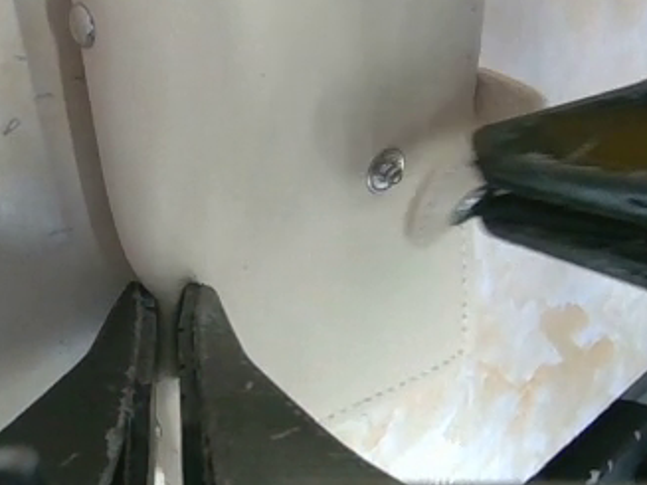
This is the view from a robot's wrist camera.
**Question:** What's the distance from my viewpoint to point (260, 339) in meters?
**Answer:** 0.156 m.

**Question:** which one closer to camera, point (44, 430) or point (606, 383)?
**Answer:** Point (44, 430) is closest.

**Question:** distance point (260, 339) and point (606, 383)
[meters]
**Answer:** 0.184 m

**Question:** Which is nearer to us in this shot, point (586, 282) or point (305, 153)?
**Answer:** Closer: point (305, 153)

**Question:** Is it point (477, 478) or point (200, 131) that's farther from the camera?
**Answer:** The farther one is point (477, 478).

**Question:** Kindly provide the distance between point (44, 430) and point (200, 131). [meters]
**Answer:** Roughly 0.063 m.

